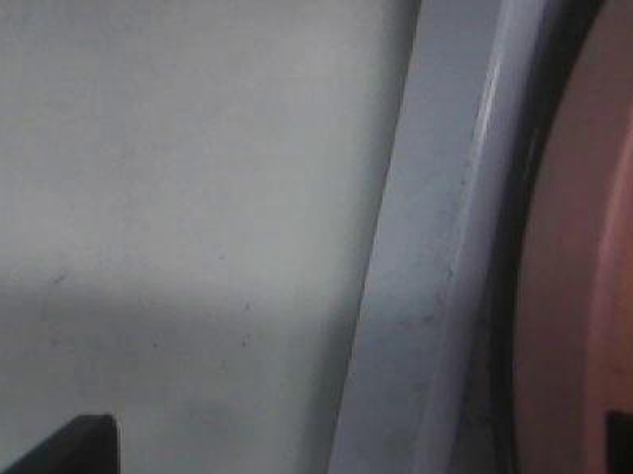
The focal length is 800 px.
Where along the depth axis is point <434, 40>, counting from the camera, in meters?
~0.152 m

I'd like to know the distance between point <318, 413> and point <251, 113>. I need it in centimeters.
~6.6 cm

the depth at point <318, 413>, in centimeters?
~17.6 cm

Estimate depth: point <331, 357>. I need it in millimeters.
~176 mm

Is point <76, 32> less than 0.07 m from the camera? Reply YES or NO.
NO

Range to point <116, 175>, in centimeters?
~15.5 cm

